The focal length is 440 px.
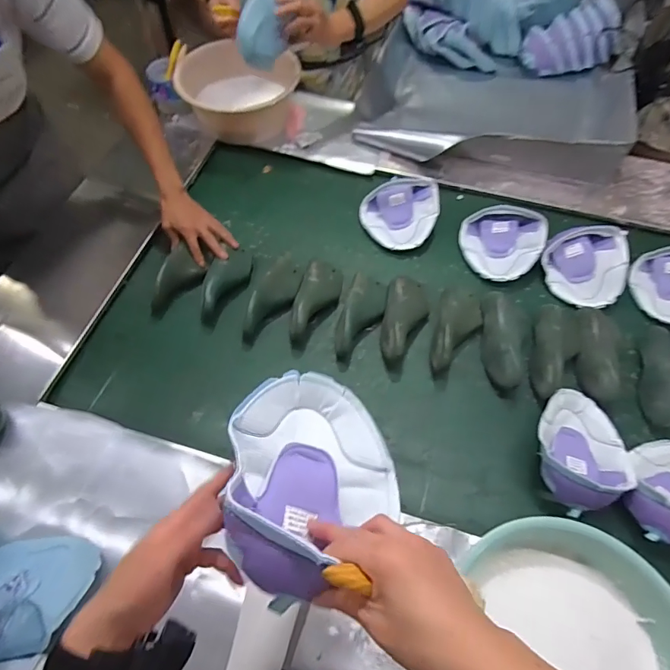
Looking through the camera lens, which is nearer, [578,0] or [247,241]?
[247,241]

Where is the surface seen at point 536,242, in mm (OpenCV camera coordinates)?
(434, -198, 939)

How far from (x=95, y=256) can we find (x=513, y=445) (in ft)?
3.156

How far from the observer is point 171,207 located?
91.0 cm

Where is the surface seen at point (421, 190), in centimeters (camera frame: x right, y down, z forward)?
(20.0, -33.3, 100.5)

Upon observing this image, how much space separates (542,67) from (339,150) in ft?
2.185

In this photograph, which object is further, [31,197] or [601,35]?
[601,35]

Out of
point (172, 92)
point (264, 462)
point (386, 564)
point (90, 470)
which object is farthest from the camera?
point (172, 92)

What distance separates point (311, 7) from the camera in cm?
92.9

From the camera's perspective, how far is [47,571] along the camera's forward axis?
1.960ft

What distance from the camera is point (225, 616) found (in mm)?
625

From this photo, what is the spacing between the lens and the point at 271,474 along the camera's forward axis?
38.4cm

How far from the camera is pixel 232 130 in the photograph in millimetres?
1122

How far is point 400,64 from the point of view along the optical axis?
51.04 inches

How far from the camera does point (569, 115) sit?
116.5 cm

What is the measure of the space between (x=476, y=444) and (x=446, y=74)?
1137 millimetres

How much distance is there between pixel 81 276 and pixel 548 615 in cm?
106.8

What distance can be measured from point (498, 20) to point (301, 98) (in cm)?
61.3

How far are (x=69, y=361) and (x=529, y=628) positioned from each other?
873 mm

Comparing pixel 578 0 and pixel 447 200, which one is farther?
pixel 578 0

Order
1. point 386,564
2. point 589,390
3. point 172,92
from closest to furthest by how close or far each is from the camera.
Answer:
point 386,564, point 589,390, point 172,92

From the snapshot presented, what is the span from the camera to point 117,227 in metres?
1.010

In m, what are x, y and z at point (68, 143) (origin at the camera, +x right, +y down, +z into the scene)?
(-0.648, -0.467, 1.063)
